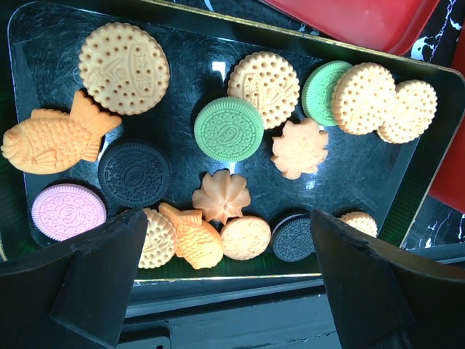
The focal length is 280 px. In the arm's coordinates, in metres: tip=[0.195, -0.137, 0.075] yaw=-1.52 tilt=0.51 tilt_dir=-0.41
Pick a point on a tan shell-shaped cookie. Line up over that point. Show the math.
Tan shell-shaped cookie: at (221, 196)
Spot straight below the gripper: (209, 169)
Error right in the picture ≈ 0.006 m
Error up in the picture ≈ -0.017 m
Picture right, in the arm's axes = (cos(yaw), sin(yaw)) = (cos(-1.52), sin(-1.52)) = (0.051, -0.999)
Picture up, in the arm's axes = (-sin(yaw), cos(yaw)) = (0.999, 0.051)
Move = error right * picture right + error up * picture up = 0.006 * (0.051, -0.999) + (-0.017) * (0.999, 0.051) = (-0.017, -0.007) m
Target = tip + move = (0.195, -0.137) + (-0.017, -0.007) = (0.178, -0.144) m
Length of the move = sqrt((-0.017)^2 + (-0.007)^2) = 0.018 m
Already lined up (within 0.02 m)? 0.018 < 0.02, so yes
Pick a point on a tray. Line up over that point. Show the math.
Tray: at (359, 177)
Spot straight below the gripper: (209, 169)
Error right in the picture ≈ 0.127 m
Error up in the picture ≈ -0.017 m
Picture right, in the arm's axes = (cos(yaw), sin(yaw)) = (cos(-1.52), sin(-1.52)) = (0.051, -0.999)
Picture up, in the arm's axes = (-sin(yaw), cos(yaw)) = (0.999, 0.051)
Move = error right * picture right + error up * picture up = 0.127 * (0.051, -0.999) + (-0.017) * (0.999, 0.051) = (-0.011, -0.128) m
Target = tip + move = (0.195, -0.137) + (-0.011, -0.128) = (0.184, -0.265) m
Length of the move = sqrt((-0.011)^2 + (-0.128)^2) = 0.128 m
Already lined up (within 0.02 m)? 0.128 >= 0.02, so no
